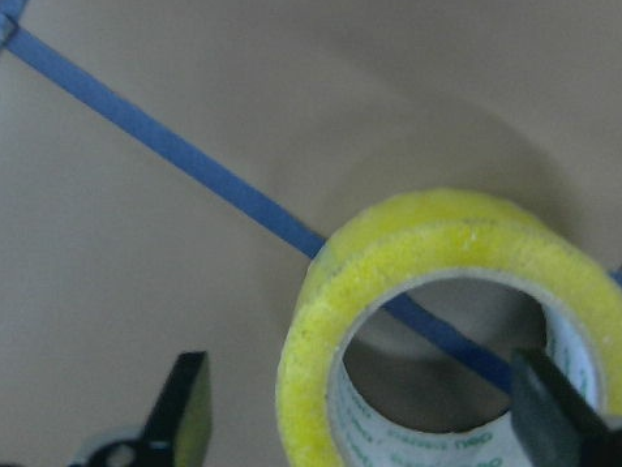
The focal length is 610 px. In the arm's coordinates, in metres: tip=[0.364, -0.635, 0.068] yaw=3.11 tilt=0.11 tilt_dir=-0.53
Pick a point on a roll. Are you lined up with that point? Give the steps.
Roll: pixel (415, 234)
Where the gripper would land: (359, 344)
Gap right in the image ≈ 0.017 m
Gap up in the image ≈ 0.034 m
Image right, in the arm's axes = (cos(yaw), sin(yaw)) = (cos(3.11), sin(3.11)) = (-1.000, 0.032)
Image up, in the arm's axes = (-sin(yaw), cos(yaw)) = (-0.032, -1.000)
Move = gap right * image right + gap up * image up = 0.017 * (-1.000, 0.032) + 0.034 * (-0.032, -1.000) = (-0.018, -0.033) m
Target = tip + move = (0.364, -0.635) + (-0.018, -0.033) = (0.346, -0.668) m
Length of the move = sqrt((-0.018)^2 + (-0.033)^2) = 0.038 m
Lined up (within 0.02 m)? 0.038 >= 0.02, so no
